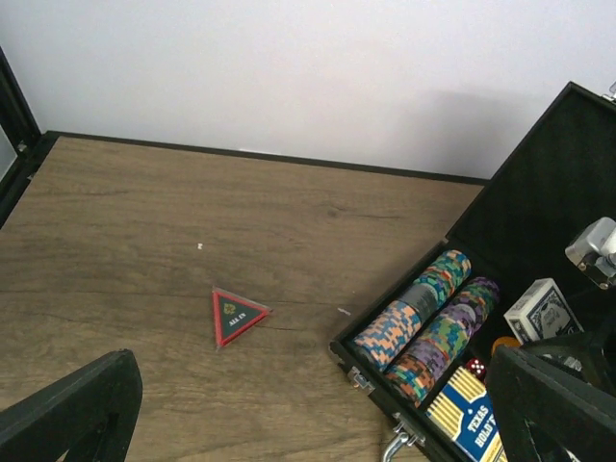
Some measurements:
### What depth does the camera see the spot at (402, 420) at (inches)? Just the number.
13.0

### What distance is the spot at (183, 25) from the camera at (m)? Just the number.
0.433

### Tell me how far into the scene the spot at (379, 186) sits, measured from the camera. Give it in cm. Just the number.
56.0

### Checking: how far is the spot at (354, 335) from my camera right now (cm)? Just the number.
37.5

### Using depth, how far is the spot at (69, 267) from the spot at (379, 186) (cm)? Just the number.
40.7

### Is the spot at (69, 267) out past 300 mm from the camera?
yes

